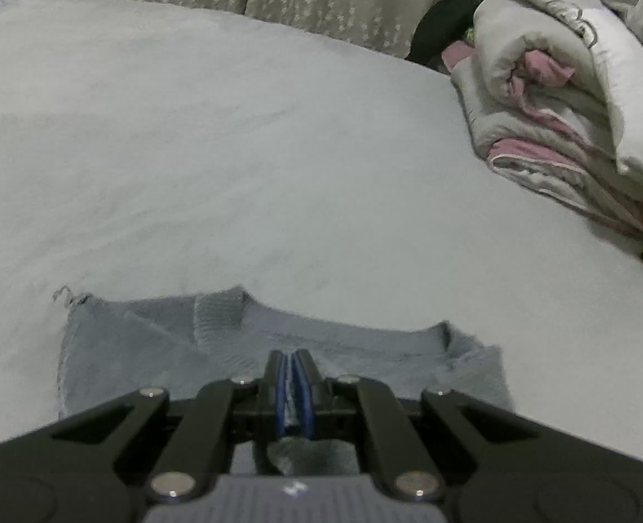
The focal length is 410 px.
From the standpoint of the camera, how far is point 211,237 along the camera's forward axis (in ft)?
1.039

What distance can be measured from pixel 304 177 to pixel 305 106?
0.210 meters

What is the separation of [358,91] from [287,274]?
1.715ft

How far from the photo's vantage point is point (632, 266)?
0.540 metres

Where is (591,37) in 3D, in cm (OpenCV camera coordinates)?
(47.6, -38.6, 52.4)

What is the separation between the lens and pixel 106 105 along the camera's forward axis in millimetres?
435

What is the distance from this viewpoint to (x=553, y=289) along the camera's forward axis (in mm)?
413

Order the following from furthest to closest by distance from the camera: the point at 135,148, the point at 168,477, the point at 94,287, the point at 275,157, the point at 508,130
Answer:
the point at 508,130, the point at 275,157, the point at 135,148, the point at 94,287, the point at 168,477

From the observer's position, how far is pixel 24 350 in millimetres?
195

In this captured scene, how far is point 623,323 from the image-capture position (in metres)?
0.409

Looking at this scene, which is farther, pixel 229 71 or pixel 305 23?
pixel 305 23

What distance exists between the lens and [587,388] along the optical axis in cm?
31.0

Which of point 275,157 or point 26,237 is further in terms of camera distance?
point 275,157

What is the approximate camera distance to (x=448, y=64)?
132.6 centimetres

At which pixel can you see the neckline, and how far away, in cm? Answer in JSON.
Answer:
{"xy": [225, 320], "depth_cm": 25.4}

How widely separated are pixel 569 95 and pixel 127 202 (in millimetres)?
684

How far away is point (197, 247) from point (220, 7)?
81.62 inches

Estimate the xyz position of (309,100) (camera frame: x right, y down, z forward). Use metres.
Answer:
(-0.016, -0.248, 0.604)
